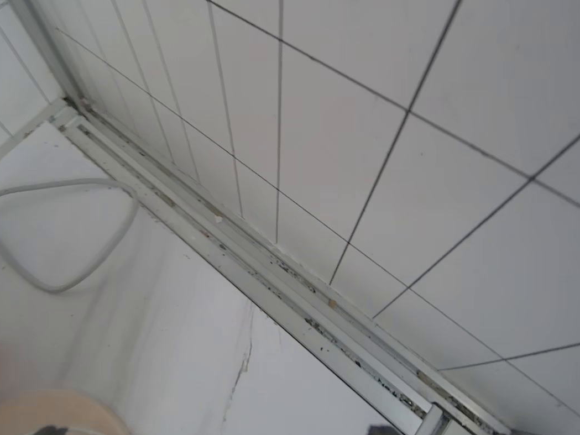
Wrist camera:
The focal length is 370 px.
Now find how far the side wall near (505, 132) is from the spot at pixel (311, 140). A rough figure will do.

Straight line: 0.12 m.

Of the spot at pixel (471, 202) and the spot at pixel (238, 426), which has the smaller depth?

the spot at pixel (471, 202)

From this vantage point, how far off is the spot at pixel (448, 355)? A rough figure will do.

Depth: 0.36 m.

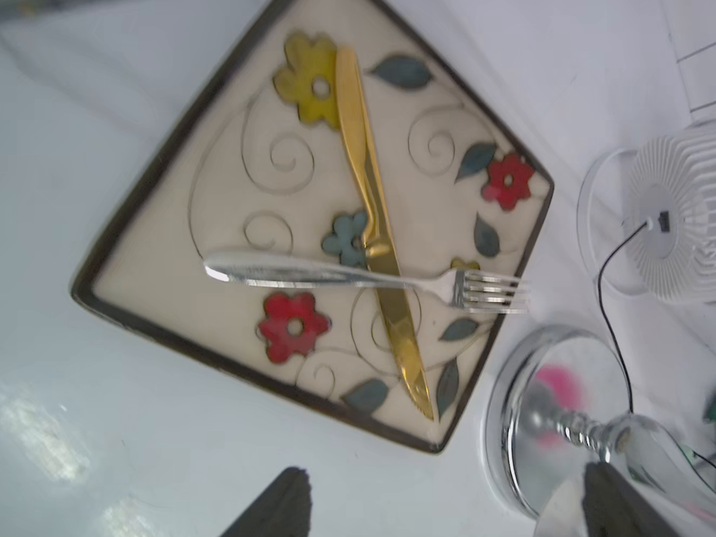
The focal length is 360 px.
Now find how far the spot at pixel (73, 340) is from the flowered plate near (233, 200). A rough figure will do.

Straight line: 0.09 m.

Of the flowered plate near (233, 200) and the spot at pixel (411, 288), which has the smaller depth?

the flowered plate near (233, 200)

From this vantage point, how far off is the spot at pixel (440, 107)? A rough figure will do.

Depth: 0.25 m.

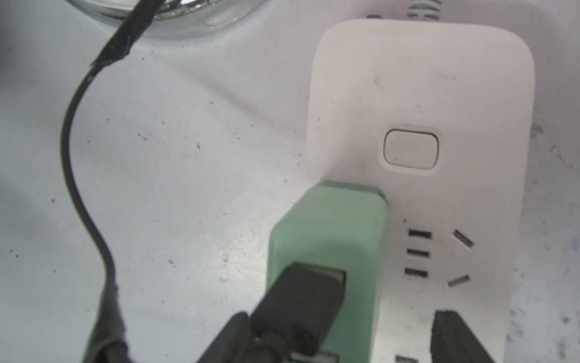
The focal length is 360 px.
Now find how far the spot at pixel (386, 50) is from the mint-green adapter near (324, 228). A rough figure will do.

Straight line: 0.06 m.

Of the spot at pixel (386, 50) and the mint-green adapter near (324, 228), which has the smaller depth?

the mint-green adapter near (324, 228)

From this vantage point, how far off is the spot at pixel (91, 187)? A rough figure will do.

Depth: 0.20 m.

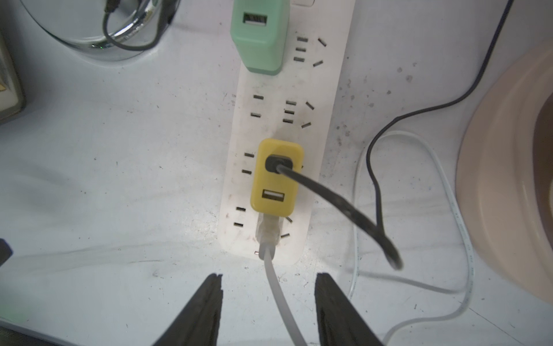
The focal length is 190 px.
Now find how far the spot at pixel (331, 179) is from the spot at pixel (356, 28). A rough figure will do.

Straight line: 0.12 m.

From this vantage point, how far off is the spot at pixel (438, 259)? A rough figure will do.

Depth: 0.18 m.

